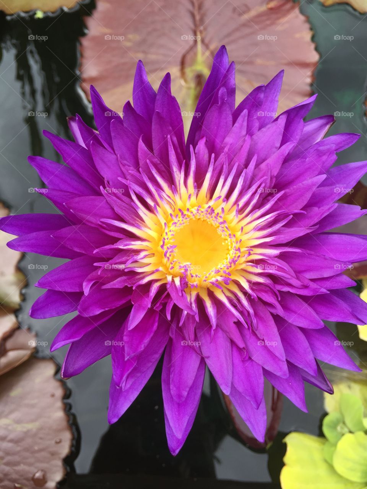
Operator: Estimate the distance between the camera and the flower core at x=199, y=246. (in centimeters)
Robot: Around 18.2 centimeters
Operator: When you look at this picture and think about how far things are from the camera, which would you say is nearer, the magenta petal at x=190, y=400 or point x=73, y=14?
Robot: The magenta petal at x=190, y=400
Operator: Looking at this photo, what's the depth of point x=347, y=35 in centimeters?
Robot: Around 24.0 centimeters
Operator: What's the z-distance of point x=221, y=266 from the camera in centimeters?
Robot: Around 17.7 centimeters
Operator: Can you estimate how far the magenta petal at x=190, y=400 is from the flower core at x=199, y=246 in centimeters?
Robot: Around 6.2 centimeters
